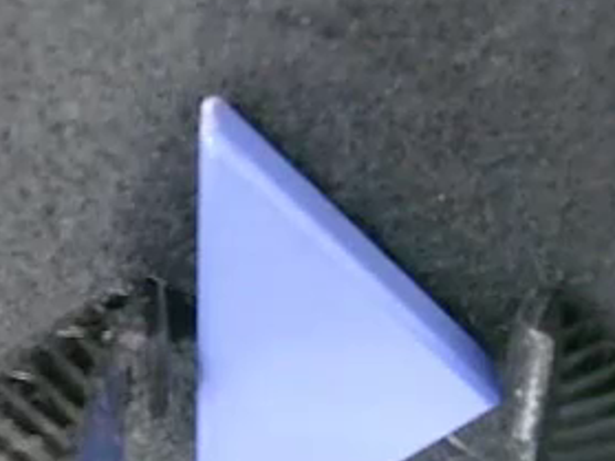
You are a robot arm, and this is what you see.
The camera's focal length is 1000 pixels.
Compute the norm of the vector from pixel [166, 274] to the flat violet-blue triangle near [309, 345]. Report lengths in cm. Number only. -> 1.8
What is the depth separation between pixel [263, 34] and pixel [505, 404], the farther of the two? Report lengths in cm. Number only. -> 2.0
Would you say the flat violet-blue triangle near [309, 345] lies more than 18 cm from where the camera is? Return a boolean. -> False
